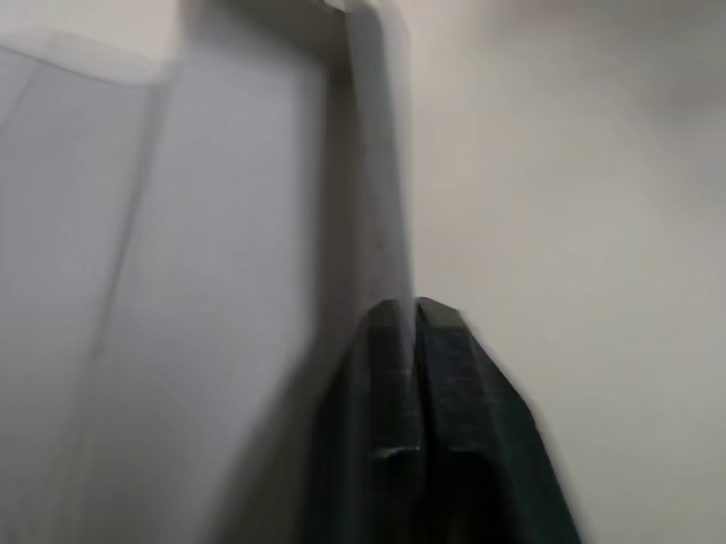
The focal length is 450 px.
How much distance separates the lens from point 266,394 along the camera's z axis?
0.089m

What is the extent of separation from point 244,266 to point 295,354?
0.025 meters

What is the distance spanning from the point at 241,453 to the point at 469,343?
4.6 cm

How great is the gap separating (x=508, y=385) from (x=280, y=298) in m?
0.054

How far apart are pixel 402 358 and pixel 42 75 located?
16.6 cm

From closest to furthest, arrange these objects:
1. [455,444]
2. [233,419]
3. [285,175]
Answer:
[455,444] → [233,419] → [285,175]

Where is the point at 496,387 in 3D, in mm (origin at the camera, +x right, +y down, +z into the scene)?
(19, 16, 64)

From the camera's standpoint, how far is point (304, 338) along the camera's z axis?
3.78 inches

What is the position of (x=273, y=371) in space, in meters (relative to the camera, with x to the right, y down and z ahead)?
(-0.018, 0.020, 0.091)

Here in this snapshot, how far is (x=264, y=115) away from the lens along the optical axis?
0.420 ft

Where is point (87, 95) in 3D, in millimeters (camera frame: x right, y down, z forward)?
(-91, -59, 146)

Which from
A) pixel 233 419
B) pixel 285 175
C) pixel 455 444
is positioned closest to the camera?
pixel 455 444

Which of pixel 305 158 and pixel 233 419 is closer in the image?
pixel 233 419

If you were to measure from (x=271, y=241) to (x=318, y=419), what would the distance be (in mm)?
55

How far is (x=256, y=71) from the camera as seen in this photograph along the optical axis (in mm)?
133

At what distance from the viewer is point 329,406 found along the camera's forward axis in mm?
64

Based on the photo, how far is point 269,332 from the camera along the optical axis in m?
0.096

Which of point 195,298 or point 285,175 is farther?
point 285,175

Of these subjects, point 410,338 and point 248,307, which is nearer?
point 410,338

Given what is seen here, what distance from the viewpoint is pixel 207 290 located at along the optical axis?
3.90 inches

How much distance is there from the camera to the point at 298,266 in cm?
10.5

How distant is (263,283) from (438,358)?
1.96 inches

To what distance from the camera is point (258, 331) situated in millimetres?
96
